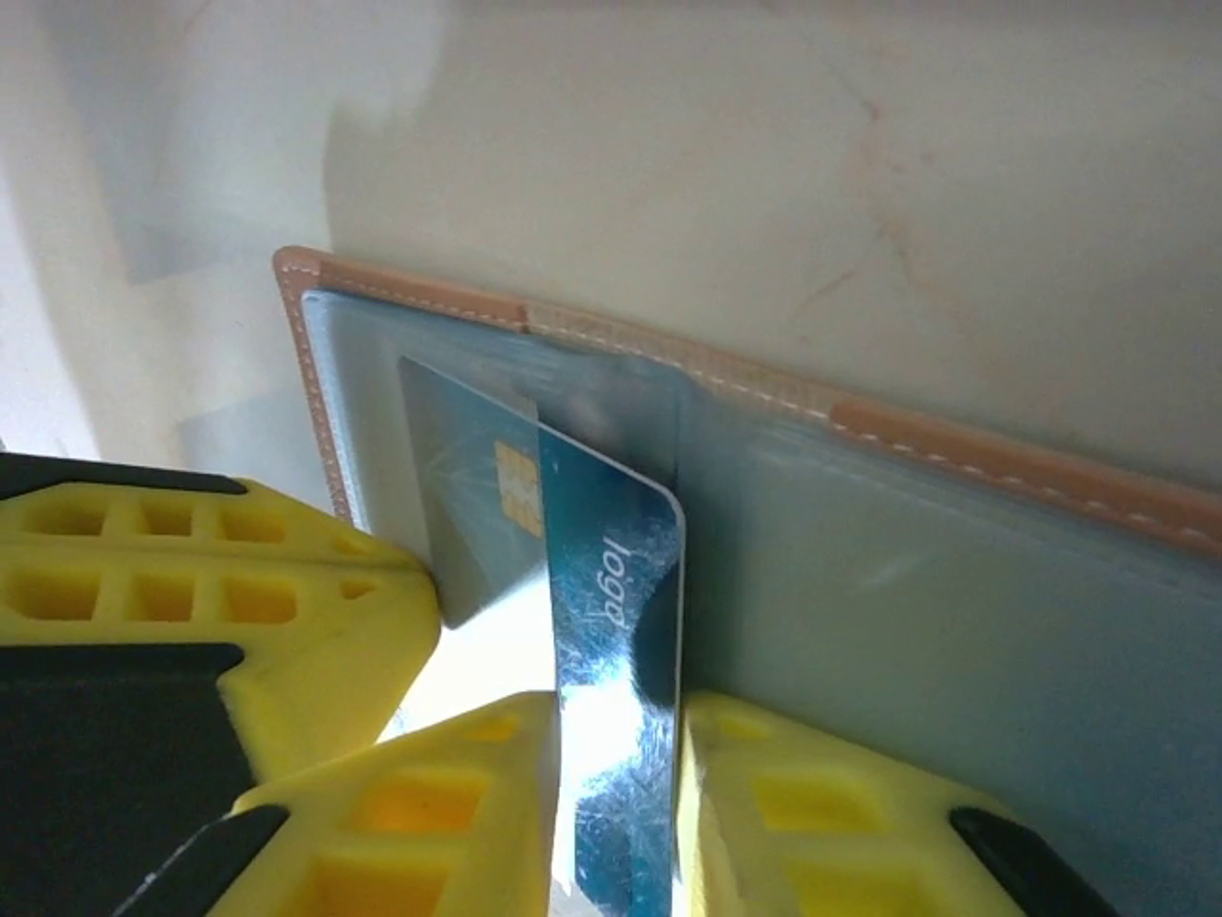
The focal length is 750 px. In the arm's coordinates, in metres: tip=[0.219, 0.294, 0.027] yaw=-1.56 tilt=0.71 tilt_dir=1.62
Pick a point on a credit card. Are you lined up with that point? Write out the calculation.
Credit card: pixel (611, 574)
Where the gripper would land if lowered straight down: (624, 720)
Gap right in the picture ≈ -0.004 m
Gap up in the picture ≈ 0.021 m
Picture right, in the arm's axes = (cos(yaw), sin(yaw)) = (cos(-1.56), sin(-1.56)) = (0.011, -1.000)
Picture up, in the arm's axes = (-sin(yaw), cos(yaw)) = (1.000, 0.011)
Move = gap right · picture right + gap up · picture up = -0.004 · (0.011, -1.000) + 0.021 · (1.000, 0.011) = (0.021, 0.004) m
Goal = tip + move = (0.219, 0.294) + (0.021, 0.004) = (0.240, 0.298) m
Length of the move = √(0.021² + 0.004²) = 0.021 m
Lined up (within 0.02 m)? 0.021 ≥ 0.02, so no
